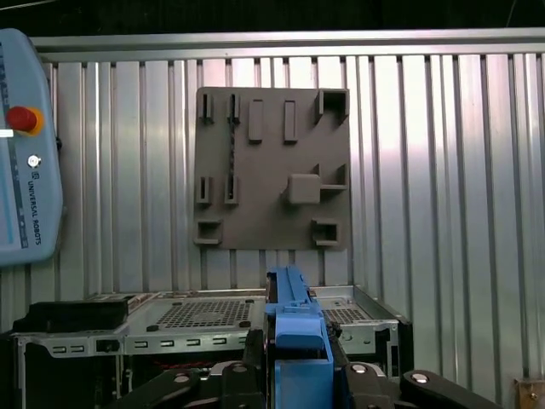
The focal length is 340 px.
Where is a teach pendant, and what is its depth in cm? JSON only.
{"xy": [25, 153], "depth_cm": 41.2}
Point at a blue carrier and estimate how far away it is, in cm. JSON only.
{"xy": [295, 340], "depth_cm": 12.5}
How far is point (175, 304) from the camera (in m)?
0.38
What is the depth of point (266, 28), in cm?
127.6
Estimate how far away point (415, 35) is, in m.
0.47
